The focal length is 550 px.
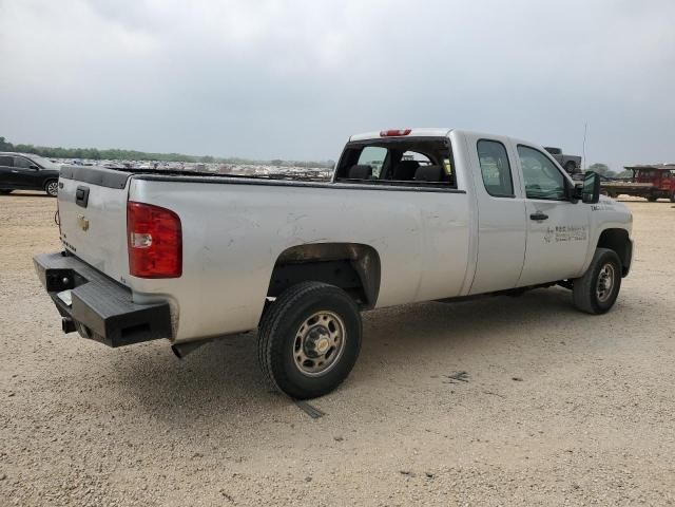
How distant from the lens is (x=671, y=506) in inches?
104

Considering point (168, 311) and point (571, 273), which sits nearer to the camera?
point (168, 311)

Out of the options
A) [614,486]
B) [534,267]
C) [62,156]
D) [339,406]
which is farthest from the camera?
[62,156]

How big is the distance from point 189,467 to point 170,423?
0.56m

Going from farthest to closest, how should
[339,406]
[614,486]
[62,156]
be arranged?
[62,156], [339,406], [614,486]

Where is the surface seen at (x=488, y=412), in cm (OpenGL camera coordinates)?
(99, -104, -361)

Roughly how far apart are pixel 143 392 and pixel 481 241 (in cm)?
287

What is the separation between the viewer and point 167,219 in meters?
2.94

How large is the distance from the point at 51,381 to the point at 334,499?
7.87 ft

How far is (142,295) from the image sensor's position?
3021 millimetres

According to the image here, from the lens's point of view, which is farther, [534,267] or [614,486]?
[534,267]

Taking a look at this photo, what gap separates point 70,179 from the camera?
13.1 feet

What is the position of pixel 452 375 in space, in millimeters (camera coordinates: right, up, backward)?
(900, -949, -4289)

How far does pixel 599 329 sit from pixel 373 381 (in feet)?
9.53

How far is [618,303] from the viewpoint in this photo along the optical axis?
6.86 meters

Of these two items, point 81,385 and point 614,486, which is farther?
point 81,385

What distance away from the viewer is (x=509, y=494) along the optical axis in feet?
8.84

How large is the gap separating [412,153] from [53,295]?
368 centimetres

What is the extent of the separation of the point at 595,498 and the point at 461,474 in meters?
0.64

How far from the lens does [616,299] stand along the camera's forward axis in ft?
22.2

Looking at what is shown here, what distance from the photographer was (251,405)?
367 cm

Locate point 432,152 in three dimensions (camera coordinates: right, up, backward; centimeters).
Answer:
(99, 104, -569)

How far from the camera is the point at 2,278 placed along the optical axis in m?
7.03
